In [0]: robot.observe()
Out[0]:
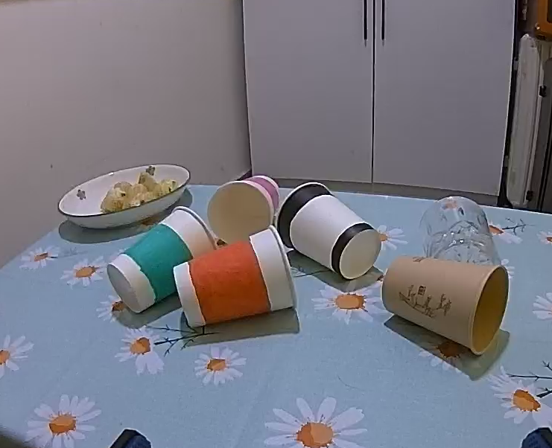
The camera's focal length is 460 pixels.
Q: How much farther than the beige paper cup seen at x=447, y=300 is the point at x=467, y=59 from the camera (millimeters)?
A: 1164
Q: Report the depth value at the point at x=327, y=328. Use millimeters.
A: 368
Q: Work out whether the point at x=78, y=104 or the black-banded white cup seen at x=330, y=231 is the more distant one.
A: point at x=78, y=104
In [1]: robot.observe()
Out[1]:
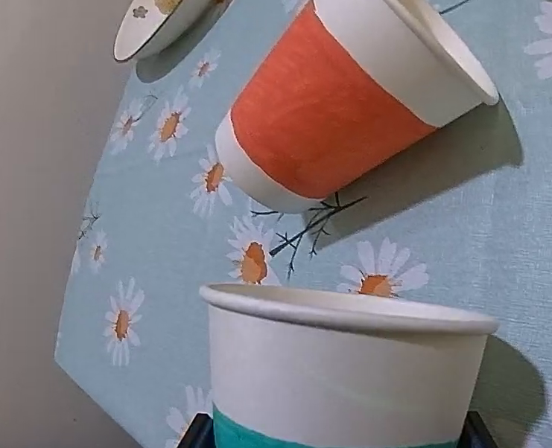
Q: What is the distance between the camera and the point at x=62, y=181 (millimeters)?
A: 692
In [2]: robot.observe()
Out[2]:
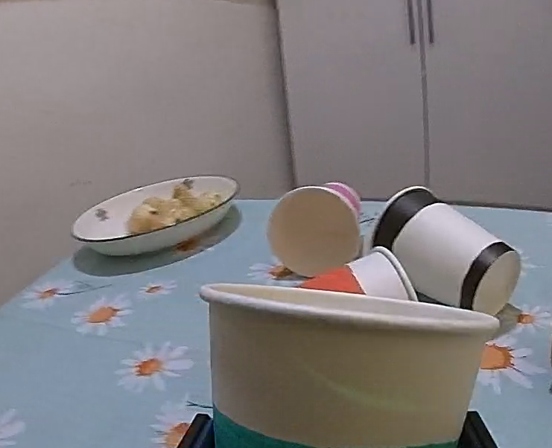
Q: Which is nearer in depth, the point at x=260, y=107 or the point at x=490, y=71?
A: point at x=490, y=71
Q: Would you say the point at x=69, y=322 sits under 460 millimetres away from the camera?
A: Yep.
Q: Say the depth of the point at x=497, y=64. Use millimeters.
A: 1340
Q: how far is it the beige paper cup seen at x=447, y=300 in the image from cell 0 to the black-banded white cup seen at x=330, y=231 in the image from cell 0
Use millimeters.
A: 144
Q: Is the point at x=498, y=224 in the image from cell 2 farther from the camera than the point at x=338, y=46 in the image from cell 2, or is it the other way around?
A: point at x=338, y=46 in the image from cell 2
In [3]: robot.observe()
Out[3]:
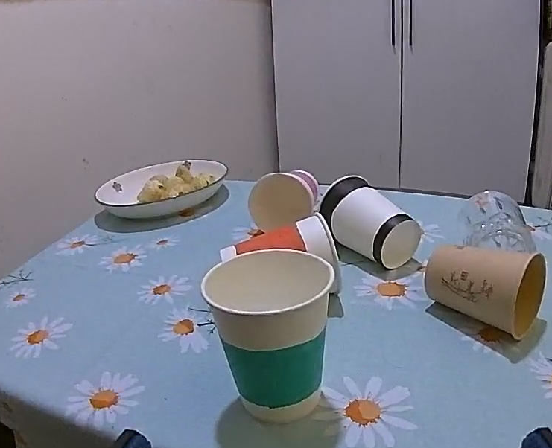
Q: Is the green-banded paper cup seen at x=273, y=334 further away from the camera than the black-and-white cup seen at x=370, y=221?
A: Nope.
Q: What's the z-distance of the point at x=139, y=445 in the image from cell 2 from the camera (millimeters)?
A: 222
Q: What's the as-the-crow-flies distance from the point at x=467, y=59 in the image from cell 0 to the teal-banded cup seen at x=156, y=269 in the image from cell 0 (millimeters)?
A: 1471
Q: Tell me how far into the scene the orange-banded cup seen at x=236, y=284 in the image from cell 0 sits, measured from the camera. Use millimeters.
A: 360
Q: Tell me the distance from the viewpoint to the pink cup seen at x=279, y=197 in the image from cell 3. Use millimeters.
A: 517
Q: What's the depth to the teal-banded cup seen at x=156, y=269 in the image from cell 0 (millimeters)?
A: 399
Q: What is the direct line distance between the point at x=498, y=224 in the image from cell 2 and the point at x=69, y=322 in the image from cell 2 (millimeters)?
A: 421
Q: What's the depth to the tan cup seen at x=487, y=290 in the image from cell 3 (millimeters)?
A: 311
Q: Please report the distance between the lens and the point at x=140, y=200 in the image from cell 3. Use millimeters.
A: 656
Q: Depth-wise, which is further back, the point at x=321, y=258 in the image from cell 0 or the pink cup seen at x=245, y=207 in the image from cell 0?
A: pink cup seen at x=245, y=207 in the image from cell 0
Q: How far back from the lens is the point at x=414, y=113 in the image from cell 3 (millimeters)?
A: 1641
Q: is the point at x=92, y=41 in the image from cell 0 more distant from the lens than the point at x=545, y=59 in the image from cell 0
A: Nope.
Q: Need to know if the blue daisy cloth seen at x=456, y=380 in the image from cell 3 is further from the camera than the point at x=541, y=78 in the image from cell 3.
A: Nope.
